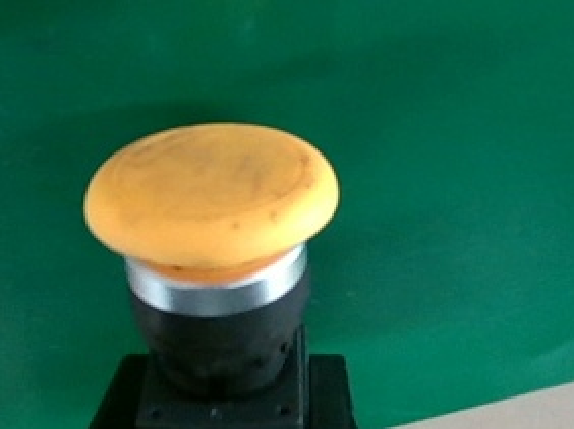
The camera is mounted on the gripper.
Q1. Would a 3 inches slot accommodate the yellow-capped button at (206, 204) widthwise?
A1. yes

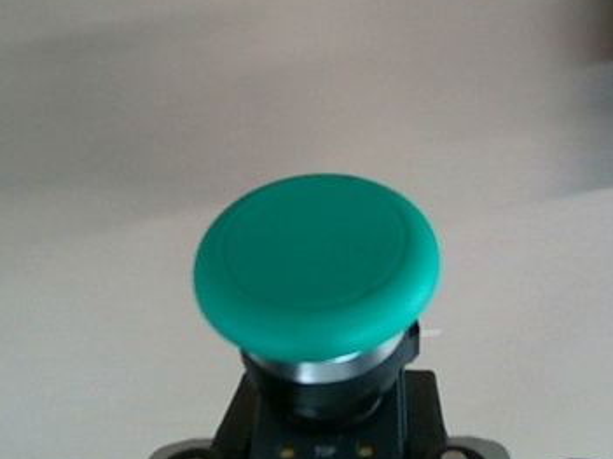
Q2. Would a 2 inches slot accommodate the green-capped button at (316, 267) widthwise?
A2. yes

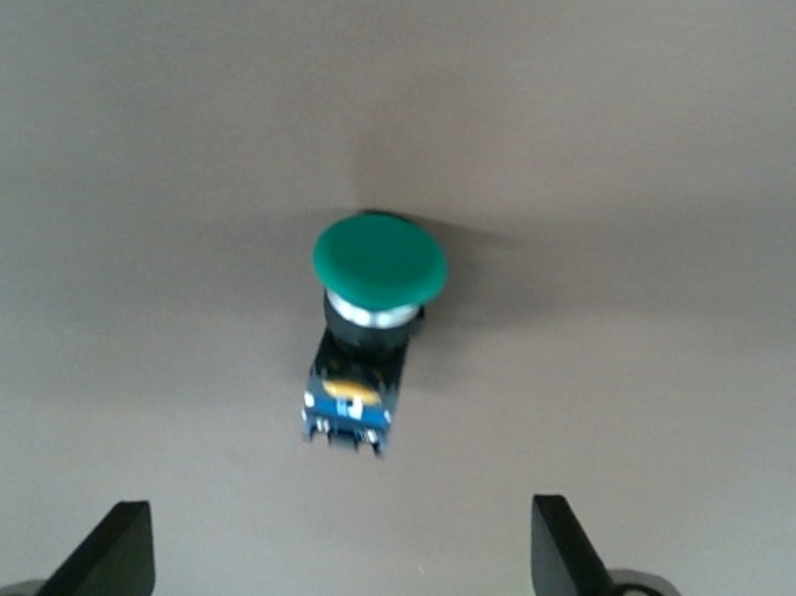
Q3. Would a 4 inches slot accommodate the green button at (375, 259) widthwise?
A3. yes

